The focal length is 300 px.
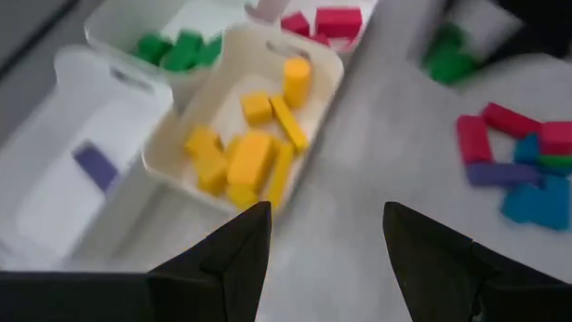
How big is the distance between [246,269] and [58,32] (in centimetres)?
198.0

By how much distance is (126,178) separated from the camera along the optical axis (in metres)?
0.27

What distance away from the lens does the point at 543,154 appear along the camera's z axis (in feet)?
1.11

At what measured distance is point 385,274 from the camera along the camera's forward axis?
12.46 inches

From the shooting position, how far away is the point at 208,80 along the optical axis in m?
0.34

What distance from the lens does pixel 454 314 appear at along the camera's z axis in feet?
0.21

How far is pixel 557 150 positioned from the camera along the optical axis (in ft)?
1.07

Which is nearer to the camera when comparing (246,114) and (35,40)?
(246,114)

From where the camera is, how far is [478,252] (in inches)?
2.57

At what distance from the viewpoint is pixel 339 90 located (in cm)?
40.4

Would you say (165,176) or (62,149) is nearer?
(165,176)

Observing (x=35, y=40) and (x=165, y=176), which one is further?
(x=35, y=40)

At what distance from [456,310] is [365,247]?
277 millimetres

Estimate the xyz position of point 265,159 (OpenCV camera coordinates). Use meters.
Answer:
(-0.021, -0.001, 0.313)

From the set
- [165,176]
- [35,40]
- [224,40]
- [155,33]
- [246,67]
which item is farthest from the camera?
[35,40]

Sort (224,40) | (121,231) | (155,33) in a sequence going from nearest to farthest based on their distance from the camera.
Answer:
(121,231)
(224,40)
(155,33)

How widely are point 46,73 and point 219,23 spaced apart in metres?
1.47

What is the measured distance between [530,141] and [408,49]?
19.8 centimetres

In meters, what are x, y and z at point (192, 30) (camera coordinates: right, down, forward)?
(-0.134, -0.186, 0.433)

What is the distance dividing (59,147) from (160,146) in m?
0.15

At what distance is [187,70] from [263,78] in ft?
0.31

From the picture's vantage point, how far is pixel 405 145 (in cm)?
37.5

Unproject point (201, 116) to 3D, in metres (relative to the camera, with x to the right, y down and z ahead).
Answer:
(-0.098, -0.051, 0.350)
